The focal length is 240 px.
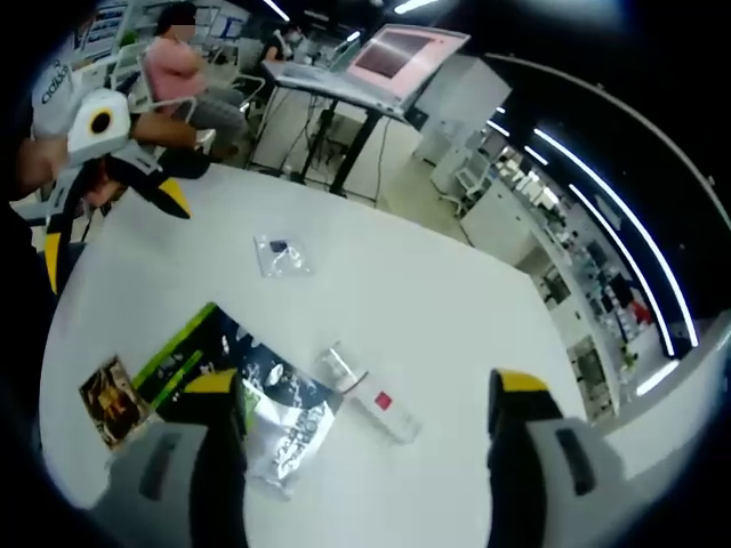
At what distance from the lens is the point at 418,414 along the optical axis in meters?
0.228

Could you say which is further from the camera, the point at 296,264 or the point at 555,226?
the point at 555,226

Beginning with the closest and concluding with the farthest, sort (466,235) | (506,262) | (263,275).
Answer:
(263,275), (506,262), (466,235)

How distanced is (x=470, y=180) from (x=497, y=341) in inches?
116.41

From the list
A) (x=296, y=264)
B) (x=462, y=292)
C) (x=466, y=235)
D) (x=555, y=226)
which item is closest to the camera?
(x=296, y=264)

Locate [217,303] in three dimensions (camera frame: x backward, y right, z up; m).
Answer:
(-0.203, -0.144, -0.032)

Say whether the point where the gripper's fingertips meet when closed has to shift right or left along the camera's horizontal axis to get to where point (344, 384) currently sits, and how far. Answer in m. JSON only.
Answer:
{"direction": "left", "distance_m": 0.029}

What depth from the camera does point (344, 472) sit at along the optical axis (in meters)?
0.155

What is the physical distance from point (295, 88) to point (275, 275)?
297mm

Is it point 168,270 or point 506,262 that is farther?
point 506,262

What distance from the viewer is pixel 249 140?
1718 millimetres

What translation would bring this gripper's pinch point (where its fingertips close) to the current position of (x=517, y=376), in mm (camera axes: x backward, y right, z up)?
(48, 55, 10)

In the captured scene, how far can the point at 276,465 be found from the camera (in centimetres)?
13.5

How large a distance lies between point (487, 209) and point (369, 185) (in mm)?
1470

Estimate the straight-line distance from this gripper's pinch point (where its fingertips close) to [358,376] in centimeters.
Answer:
8.4

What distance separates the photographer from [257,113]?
171.4 centimetres

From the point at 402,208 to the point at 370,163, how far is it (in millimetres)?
665

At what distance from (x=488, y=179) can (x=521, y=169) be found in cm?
192.5

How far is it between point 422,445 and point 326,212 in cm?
35.9

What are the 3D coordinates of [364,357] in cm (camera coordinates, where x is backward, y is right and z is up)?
(-24.8, 0.1, -9.4)

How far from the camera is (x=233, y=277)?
230 millimetres

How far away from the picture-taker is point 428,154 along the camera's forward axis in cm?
375.6

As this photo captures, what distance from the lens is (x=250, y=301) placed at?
8.81 inches

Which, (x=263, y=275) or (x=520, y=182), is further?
(x=520, y=182)

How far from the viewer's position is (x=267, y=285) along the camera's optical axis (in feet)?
0.808

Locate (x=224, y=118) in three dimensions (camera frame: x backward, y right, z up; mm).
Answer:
(-1000, -801, 878)

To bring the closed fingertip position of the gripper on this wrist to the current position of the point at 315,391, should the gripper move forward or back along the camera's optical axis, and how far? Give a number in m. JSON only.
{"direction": "forward", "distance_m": 0.068}
